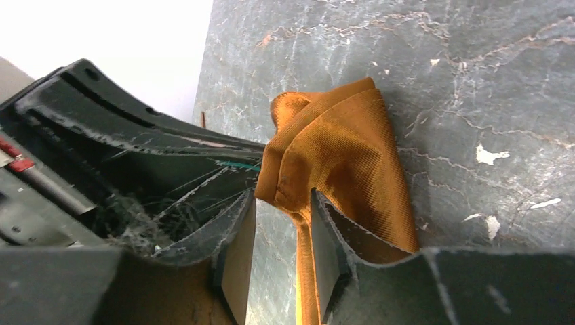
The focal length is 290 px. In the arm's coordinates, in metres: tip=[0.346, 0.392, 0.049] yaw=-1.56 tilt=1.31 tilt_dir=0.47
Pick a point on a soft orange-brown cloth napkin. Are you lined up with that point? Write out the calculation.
Soft orange-brown cloth napkin: pixel (330, 152)
Going straight down, the gripper lands at: (282, 196)
Offset right in the image ≈ 0.022 m
Offset up in the image ≈ 0.021 m
Image right, in the arm's axes = (cos(yaw), sin(yaw)) = (cos(-1.56), sin(-1.56)) = (0.011, -1.000)
Image up, in the arm's axes = (-sin(yaw), cos(yaw)) = (1.000, 0.011)
Move = offset right * image right + offset up * image up = 0.022 * (0.011, -1.000) + 0.021 * (1.000, 0.011) = (0.021, -0.022) m
Goal = tip + move = (0.346, 0.392) + (0.021, -0.022) = (0.367, 0.370) m
Distance to move = sqrt(0.021^2 + (-0.022)^2) = 0.030 m
Lined up (within 0.02 m)? 0.030 >= 0.02, so no
